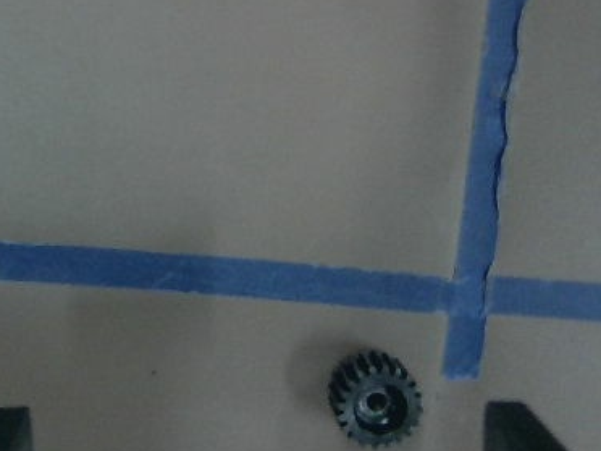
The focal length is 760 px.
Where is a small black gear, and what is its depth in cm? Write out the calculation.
Pixel: (372, 391)
Edges: (355, 354), (394, 441)
Size in the image = √((394 − 355)² + (441 − 354)²) = 95 px
Physical size ≈ 2.4 cm
Depth = focal length × physical size / size in the image = 760 × 2.4 / 95 = 19.2 cm
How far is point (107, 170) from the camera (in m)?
0.186
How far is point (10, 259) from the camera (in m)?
0.188
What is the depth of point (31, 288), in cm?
18.9
